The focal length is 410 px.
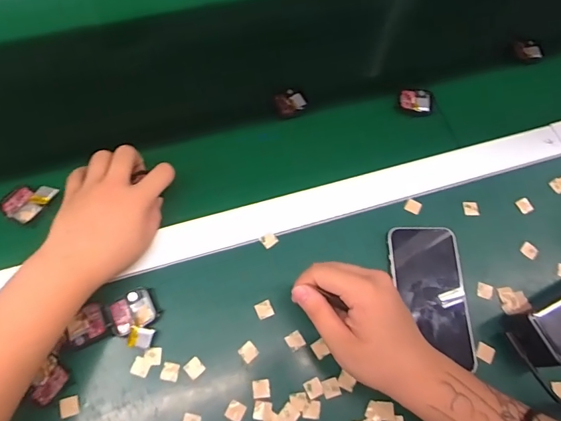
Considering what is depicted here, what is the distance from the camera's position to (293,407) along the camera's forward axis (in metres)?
0.38

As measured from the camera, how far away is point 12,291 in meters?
0.34

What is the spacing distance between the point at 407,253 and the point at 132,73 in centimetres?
86.8

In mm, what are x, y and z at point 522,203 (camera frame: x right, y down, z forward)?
(281, -8, 477)

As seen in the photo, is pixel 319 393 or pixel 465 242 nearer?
pixel 319 393

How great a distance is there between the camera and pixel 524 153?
1.660ft

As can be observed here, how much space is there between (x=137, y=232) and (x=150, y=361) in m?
0.12

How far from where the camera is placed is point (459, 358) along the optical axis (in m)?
0.40

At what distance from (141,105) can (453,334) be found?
96.3cm

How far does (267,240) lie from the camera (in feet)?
1.45

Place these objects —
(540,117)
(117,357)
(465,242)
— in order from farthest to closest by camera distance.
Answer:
(540,117) > (465,242) > (117,357)

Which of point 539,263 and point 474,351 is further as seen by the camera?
point 539,263

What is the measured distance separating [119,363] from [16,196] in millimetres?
210

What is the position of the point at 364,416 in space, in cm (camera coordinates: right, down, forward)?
(7.8, 19.0, 38.5)

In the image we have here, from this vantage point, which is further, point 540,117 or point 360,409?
point 540,117

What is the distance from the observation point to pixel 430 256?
1.432ft

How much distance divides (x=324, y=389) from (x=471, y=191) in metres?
0.27

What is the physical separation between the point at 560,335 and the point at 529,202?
0.517 feet

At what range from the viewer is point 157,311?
408 millimetres

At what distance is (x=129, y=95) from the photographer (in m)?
1.06

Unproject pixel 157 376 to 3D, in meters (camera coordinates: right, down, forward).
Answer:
(-0.114, 0.154, 0.386)

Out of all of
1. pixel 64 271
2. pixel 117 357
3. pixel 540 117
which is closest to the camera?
pixel 64 271

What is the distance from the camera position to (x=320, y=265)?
0.35 m
